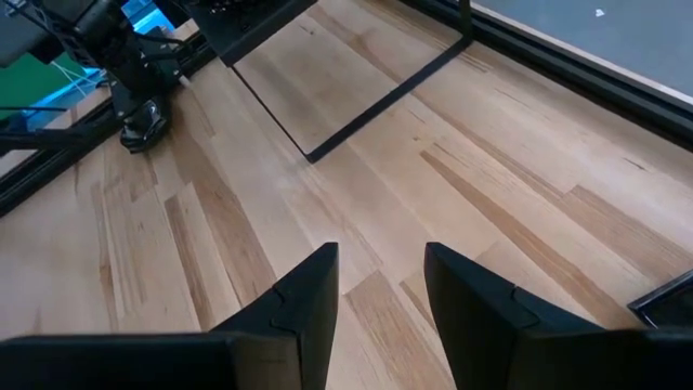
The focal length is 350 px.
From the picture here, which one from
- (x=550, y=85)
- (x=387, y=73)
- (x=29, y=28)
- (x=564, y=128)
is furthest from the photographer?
(x=29, y=28)

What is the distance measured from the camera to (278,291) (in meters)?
0.073

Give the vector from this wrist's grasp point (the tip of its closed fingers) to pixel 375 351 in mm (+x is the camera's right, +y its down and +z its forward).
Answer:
(7, 101, 161)

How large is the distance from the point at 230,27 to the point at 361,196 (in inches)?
7.23

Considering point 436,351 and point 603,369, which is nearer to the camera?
point 603,369

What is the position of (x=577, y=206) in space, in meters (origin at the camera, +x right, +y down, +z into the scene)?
(0.173, 0.008, 0.270)

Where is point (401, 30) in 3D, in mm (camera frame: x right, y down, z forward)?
(61, -209, 444)

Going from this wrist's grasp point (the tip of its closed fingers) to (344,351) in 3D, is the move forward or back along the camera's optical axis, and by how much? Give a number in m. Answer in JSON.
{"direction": "forward", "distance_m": 0.168}

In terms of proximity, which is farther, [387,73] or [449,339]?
[387,73]

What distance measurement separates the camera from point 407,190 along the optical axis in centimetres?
32.9

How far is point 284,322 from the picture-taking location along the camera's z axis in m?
0.060

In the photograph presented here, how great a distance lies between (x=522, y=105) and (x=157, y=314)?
41.8cm

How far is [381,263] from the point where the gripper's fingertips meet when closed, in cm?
19.8

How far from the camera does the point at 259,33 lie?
0.874 ft

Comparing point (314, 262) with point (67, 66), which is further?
point (67, 66)

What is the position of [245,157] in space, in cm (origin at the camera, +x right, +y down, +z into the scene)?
(-13.2, -4.7, 43.1)

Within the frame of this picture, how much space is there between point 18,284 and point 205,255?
30.4 centimetres

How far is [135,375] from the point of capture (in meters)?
0.036

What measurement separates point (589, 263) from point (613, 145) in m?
0.104

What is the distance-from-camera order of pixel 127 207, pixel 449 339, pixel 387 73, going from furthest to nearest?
pixel 127 207
pixel 387 73
pixel 449 339

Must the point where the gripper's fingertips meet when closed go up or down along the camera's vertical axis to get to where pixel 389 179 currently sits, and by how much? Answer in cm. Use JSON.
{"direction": "up", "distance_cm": 3.4}

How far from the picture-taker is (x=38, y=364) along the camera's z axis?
0.035 m

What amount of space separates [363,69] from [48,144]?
19.61 inches

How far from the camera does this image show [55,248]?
47.5cm

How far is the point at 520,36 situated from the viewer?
0.350m

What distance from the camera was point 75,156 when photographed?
56.5 centimetres

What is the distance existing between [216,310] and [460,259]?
0.308 m
